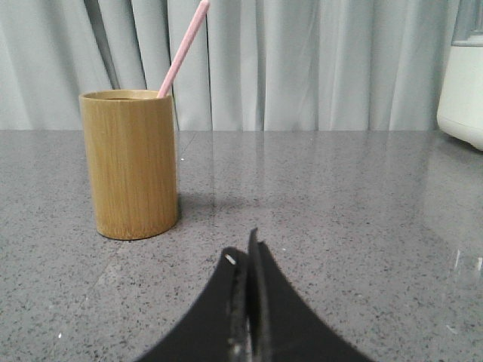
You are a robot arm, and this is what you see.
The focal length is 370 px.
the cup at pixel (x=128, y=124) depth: 314 millimeters
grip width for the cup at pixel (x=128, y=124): 77 millimeters
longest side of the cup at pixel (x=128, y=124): 150 millimeters
